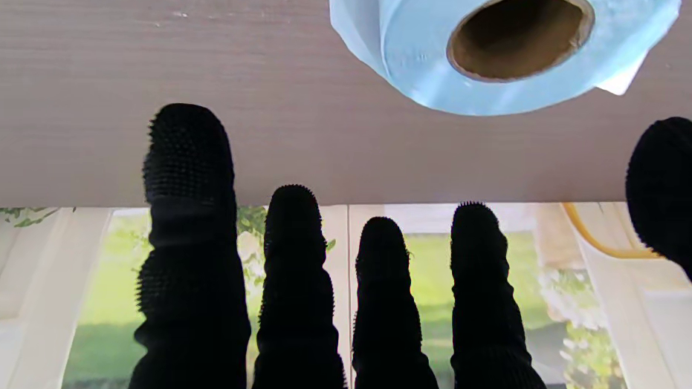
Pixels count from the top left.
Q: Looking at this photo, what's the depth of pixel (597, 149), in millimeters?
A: 333 millimeters.
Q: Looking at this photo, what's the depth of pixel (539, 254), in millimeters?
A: 426 millimeters.
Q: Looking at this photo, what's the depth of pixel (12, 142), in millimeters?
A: 296 millimeters.
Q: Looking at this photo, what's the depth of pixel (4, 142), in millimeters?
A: 295 millimeters.
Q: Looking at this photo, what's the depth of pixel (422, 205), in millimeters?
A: 453 millimeters.
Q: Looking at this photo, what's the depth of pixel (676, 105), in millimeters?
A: 273 millimeters.
